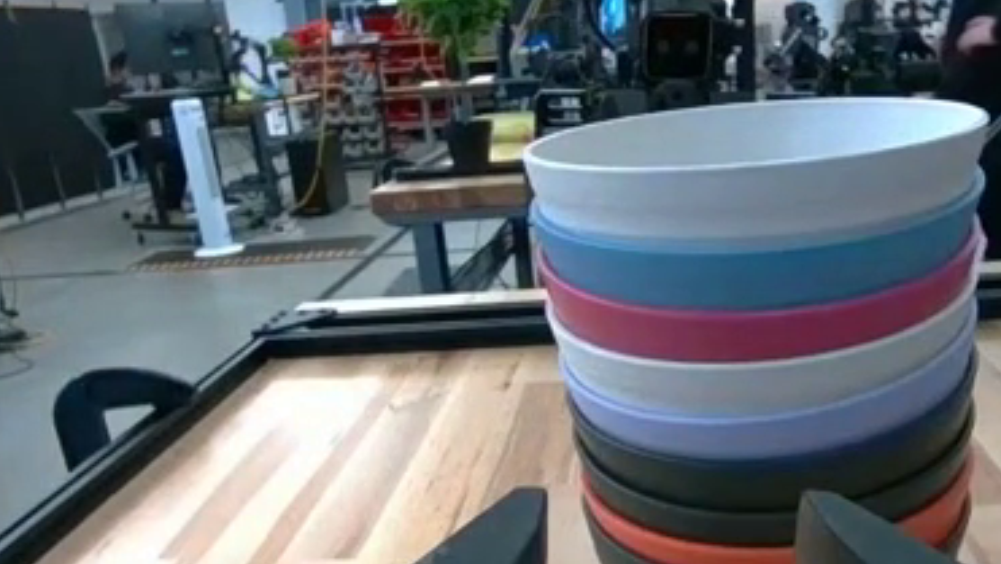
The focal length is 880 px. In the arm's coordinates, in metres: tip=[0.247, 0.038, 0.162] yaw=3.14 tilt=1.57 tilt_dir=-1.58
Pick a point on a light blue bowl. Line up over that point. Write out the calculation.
Light blue bowl: pixel (640, 271)
Where the gripper would land: below the picture
Gap right in the picture ≈ -0.001 m
Gap up in the picture ≈ 0.152 m
Picture right, in the arm's axes = (cos(yaw), sin(yaw)) = (cos(3.14), sin(3.14)) = (-1.000, 0.002)
Picture up, in the arm's axes = (-sin(yaw), cos(yaw)) = (-0.002, -1.000)
Move = gap right × picture right + gap up × picture up = -0.001 × (-1.000, 0.002) + 0.152 × (-0.002, -1.000) = (0.001, -0.152) m
Goal = tip + move = (0.247, 0.038) + (0.001, -0.152) = (0.248, -0.114) m
Distance to move = √(0.001² + (-0.152)²) = 0.152 m
Already lined up (within 0.02 m)? 0.152 ≥ 0.02, so no
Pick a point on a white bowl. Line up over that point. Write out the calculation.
White bowl: pixel (748, 174)
Where the gripper would land: below the picture
Gap right in the picture ≈ 0.029 m
Gap up in the picture ≈ 0.140 m
Picture right, in the arm's axes = (cos(yaw), sin(yaw)) = (cos(3.14), sin(3.14)) = (-1.000, 0.002)
Picture up, in the arm's axes = (-sin(yaw), cos(yaw)) = (-0.002, -1.000)
Move = gap right × picture right + gap up × picture up = 0.029 × (-1.000, 0.002) + 0.140 × (-0.002, -1.000) = (-0.029, -0.140) m
Goal = tip + move = (0.247, 0.038) + (-0.029, -0.140) = (0.218, -0.102) m
Distance to move = √((-0.029)² + (-0.140)²) = 0.143 m
Already lined up (within 0.02 m)? 0.143 ≥ 0.02, so no
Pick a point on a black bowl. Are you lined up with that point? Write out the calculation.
Black bowl: pixel (719, 484)
Where the gripper would land: below the picture
Gap right in the picture ≈ 0.019 m
Gap up in the picture ≈ 0.149 m
Picture right, in the arm's axes = (cos(yaw), sin(yaw)) = (cos(3.14), sin(3.14)) = (-1.000, 0.002)
Picture up, in the arm's axes = (-sin(yaw), cos(yaw)) = (-0.002, -1.000)
Move = gap right × picture right + gap up × picture up = 0.019 × (-1.000, 0.002) + 0.149 × (-0.002, -1.000) = (-0.019, -0.149) m
Goal = tip + move = (0.247, 0.038) + (-0.019, -0.149) = (0.228, -0.111) m
Distance to move = √((-0.019)² + (-0.149)²) = 0.150 m
Lined up (within 0.02 m)? 0.150 ≥ 0.02, so no
